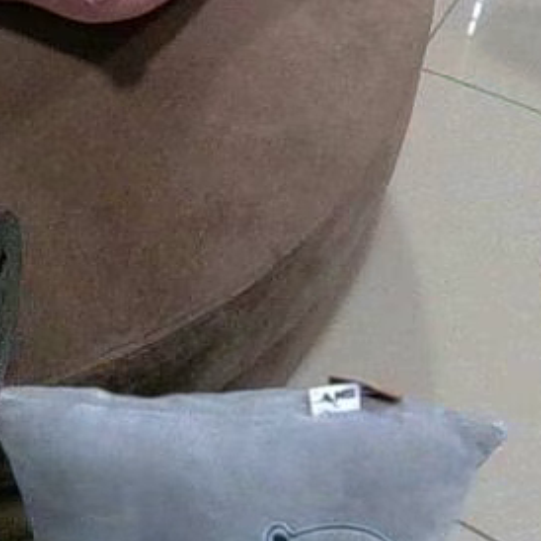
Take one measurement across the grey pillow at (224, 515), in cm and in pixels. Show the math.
True span ≈ 24.5 cm
Edge pixels: (30, 515), (457, 515)
Apparent span = 457 - 30 = 427 px
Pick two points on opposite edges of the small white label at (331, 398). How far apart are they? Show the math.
True span ≈ 2.9 cm
Edge pixels: (311, 401), (360, 396)
Apparent span = sqrt((360 - 311)^2 + (401 - 396)^2) = 49 px
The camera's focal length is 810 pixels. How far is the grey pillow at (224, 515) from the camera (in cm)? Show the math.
Distance from the camera = focal length * true span / apparent span = 810 * 24.5 / 427 = 46.5 cm
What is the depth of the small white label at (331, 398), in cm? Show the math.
Distance from the camera = focal length * true span / apparent span = 810 * 2.9 / 49 = 47.9 cm
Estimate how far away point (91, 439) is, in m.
0.45
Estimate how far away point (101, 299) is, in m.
0.48
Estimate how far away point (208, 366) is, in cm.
56.8
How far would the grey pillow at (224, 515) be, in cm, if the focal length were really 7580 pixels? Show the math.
Distance from the camera = focal length * true span / apparent span = 7580 * 24.5 / 427 = 434.9 cm
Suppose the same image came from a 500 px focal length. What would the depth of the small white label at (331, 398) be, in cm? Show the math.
Distance from the camera = focal length * true span / apparent span = 500 * 2.9 / 49 = 29.6 cm
